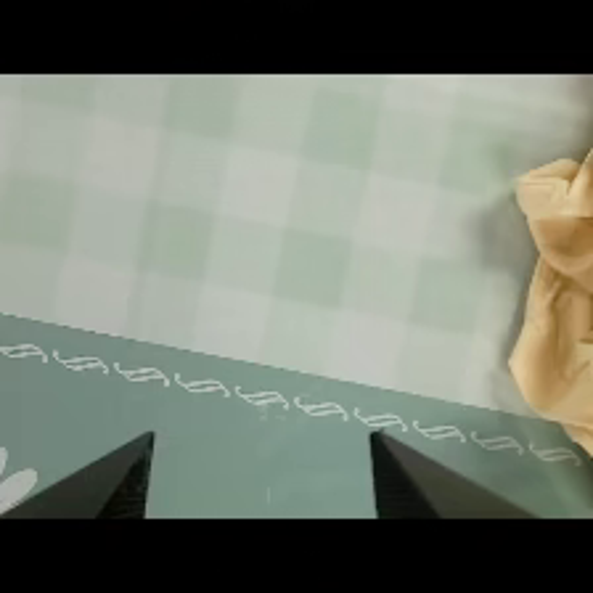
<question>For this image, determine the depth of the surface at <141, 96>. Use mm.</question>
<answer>342 millimeters</answer>
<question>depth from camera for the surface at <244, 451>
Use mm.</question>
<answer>364 millimeters</answer>
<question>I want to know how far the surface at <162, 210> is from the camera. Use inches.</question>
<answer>14 inches</answer>
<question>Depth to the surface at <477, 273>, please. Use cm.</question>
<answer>36 centimeters</answer>
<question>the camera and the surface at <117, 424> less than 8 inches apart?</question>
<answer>nope</answer>
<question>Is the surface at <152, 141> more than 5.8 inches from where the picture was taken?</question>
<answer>yep</answer>
